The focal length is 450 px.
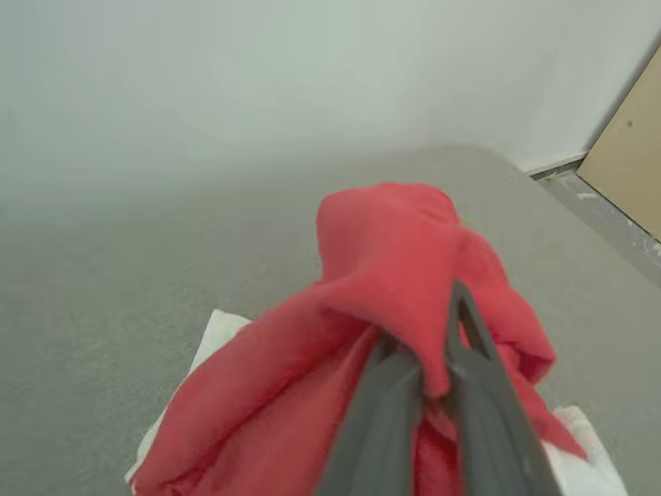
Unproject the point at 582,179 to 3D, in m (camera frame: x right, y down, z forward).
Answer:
(0.769, -0.218, 1.255)

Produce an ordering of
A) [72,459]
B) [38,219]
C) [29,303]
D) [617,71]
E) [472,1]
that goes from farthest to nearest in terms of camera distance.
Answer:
1. [617,71]
2. [472,1]
3. [38,219]
4. [29,303]
5. [72,459]

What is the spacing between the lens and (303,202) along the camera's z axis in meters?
0.455

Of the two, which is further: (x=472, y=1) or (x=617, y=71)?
(x=617, y=71)

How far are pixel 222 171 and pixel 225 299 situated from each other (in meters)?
0.306

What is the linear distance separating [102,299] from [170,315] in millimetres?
45

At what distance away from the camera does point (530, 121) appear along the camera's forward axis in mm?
945

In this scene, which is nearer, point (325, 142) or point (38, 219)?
point (38, 219)

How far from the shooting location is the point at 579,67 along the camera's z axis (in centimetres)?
91.4

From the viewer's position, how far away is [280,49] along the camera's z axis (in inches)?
21.43

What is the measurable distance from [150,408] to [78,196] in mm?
338

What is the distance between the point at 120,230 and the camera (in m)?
0.386

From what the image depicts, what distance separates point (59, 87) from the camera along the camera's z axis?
450 mm

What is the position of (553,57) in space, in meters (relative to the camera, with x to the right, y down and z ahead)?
(0.443, -0.384, 0.836)

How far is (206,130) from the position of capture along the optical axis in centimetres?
56.0

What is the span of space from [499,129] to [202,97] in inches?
24.37

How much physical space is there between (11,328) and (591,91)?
1.186m

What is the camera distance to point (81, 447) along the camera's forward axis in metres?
0.247

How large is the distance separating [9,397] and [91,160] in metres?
0.310

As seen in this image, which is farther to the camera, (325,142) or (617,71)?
(617,71)

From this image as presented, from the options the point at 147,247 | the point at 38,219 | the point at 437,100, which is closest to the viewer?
the point at 147,247

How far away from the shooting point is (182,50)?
1.597 feet

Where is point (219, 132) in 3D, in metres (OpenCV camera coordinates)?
(-0.129, -0.137, 0.571)
